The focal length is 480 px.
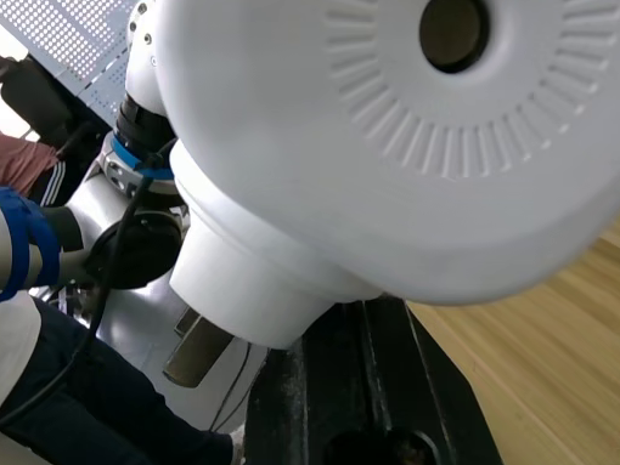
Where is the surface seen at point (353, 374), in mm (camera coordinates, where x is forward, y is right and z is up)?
(63, 6, -19)

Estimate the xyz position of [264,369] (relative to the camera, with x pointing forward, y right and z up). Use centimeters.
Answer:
(6.7, -0.6, -1.9)

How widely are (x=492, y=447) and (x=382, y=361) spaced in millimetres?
17

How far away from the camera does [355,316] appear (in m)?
0.071

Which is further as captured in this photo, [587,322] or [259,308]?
[587,322]

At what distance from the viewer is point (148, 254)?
12.57 inches

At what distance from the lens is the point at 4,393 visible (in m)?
0.744

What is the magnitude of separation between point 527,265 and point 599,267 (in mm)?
385

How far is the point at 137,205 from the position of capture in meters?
0.302

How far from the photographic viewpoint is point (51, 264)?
0.293m

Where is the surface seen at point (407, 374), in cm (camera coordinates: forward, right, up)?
(6.3, 1.3, -1.9)

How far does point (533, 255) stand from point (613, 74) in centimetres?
2.2

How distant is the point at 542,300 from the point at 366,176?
15.27 inches

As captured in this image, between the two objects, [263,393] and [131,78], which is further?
[131,78]

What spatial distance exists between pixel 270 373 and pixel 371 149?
0.113 ft

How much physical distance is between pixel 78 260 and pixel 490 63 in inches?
12.02

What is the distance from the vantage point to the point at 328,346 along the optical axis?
0.217 ft

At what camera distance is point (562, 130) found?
54mm

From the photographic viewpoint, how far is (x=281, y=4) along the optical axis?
0.046m

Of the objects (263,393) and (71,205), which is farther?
(71,205)

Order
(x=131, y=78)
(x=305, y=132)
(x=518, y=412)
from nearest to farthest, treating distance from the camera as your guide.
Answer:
1. (x=305, y=132)
2. (x=131, y=78)
3. (x=518, y=412)

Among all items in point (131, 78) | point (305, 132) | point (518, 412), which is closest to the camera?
point (305, 132)

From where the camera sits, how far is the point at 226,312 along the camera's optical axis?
0.063m
